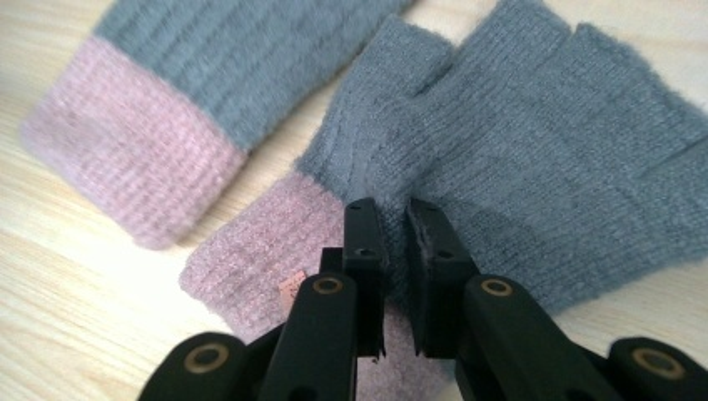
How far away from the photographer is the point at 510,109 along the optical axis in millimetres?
92

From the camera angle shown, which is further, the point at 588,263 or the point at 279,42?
the point at 279,42

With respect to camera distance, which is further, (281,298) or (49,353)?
(49,353)

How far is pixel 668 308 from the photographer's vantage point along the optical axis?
111 mm

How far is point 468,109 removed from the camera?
9.3cm

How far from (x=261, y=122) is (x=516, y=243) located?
0.090 meters

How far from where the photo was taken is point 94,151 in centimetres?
13.1

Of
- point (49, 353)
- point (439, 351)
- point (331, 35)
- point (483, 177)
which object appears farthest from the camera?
point (49, 353)

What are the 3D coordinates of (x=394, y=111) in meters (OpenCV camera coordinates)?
(0.011, -0.023, 0.094)

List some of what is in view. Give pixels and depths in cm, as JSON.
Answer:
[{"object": "pink cuff", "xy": [251, 259], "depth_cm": 9.5}]

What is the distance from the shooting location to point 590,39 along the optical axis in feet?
0.303

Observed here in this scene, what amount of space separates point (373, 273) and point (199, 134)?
3.61 inches

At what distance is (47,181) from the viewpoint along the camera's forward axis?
0.520ft

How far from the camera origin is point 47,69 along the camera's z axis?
16.4 centimetres

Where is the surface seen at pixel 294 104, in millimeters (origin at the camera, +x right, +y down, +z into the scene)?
(-21, -34, 129)

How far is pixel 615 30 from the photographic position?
11.9cm

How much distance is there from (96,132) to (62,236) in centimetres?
5.4

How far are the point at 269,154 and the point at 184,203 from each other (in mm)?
35
